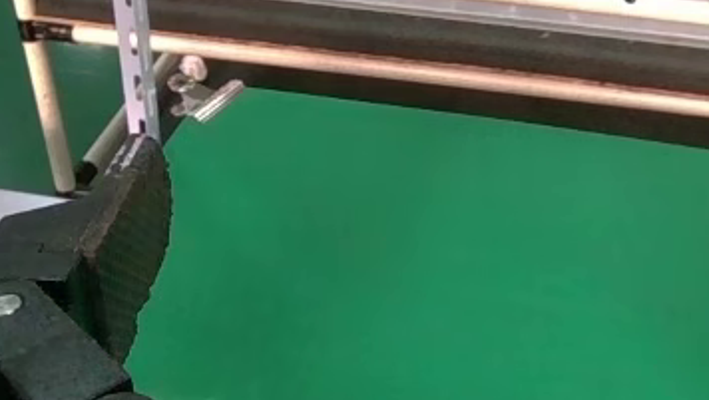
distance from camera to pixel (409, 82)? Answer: That's 105.9 cm.
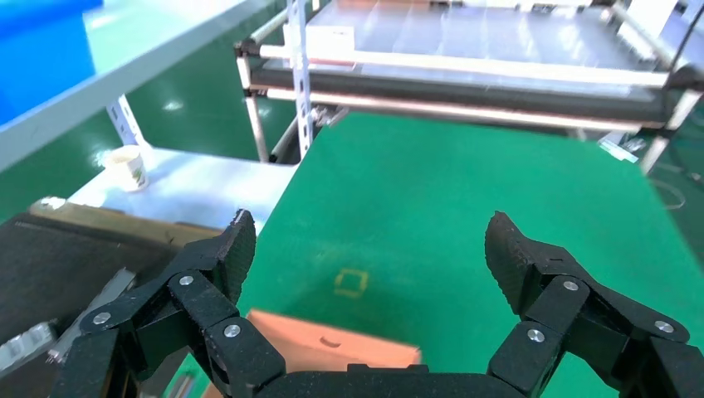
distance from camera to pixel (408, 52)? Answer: That's 101.4 cm.
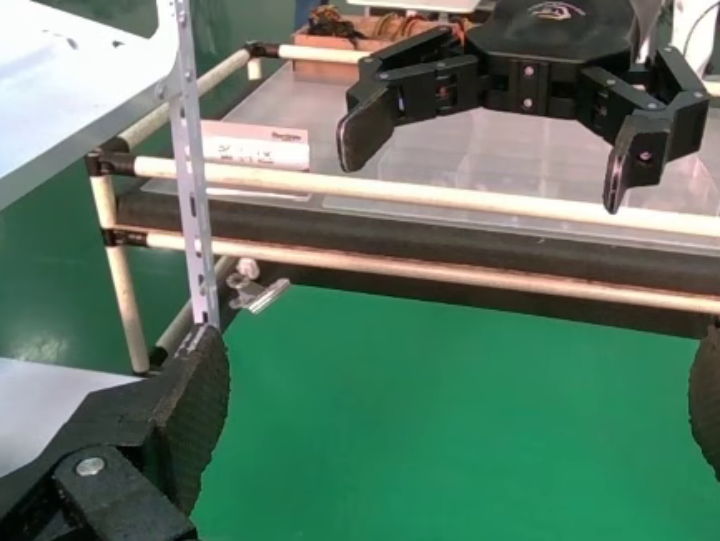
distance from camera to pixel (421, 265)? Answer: That's 103.1 cm.
